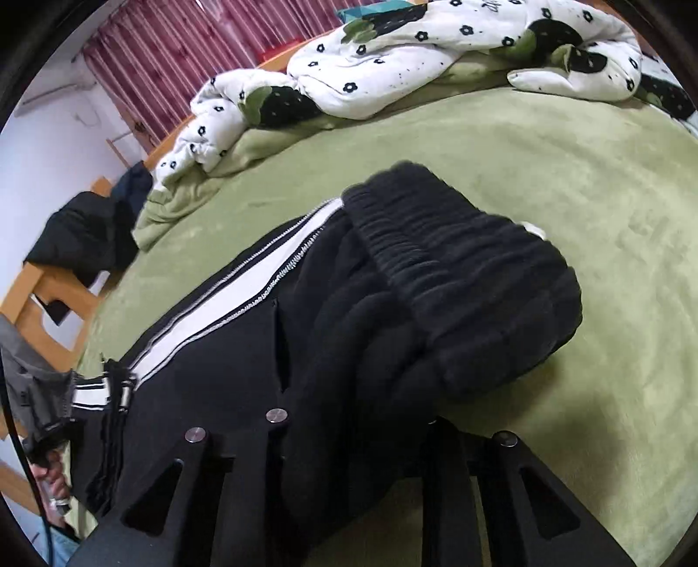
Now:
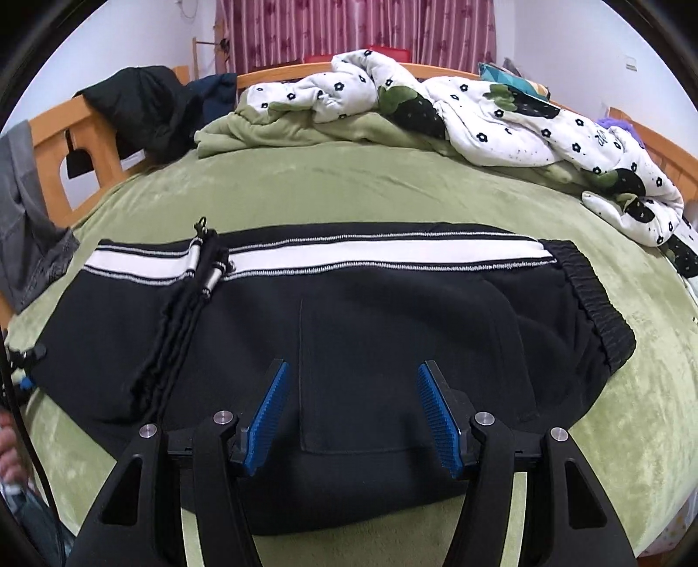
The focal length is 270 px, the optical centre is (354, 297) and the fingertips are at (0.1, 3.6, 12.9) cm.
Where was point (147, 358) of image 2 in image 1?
[96, 470]
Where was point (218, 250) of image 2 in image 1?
[119, 372]
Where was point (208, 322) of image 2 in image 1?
[129, 430]
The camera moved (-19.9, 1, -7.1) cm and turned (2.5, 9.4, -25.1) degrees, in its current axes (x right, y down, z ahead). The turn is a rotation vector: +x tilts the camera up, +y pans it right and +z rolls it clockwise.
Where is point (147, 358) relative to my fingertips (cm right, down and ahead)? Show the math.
In image 1: (96, 470)
Lens distortion: too large to triangulate
Depth: about 15.3 cm
Right of the camera: about -15.4 cm
Down from the camera: about 4.6 cm
Offset = (right, down, depth) - fingertips = (-15.4, 4.6, 15.3) - (0.1, 3.6, 12.9) = (-15.5, 1.0, 2.4) cm
Would the fingertips close on that exact spot? no
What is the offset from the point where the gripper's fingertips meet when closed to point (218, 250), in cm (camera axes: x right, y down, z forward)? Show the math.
In image 1: (119, 372)
Lens distortion: too large to triangulate
Depth: about 24.2 cm
Right of the camera: about -13.6 cm
Down from the camera: about -4.7 cm
Offset = (right, down, depth) - fingertips = (-13.6, -4.7, 24.2) - (0.1, 3.6, 12.9) = (-13.7, -8.3, 11.3) cm
Would the fingertips close on that exact spot? no
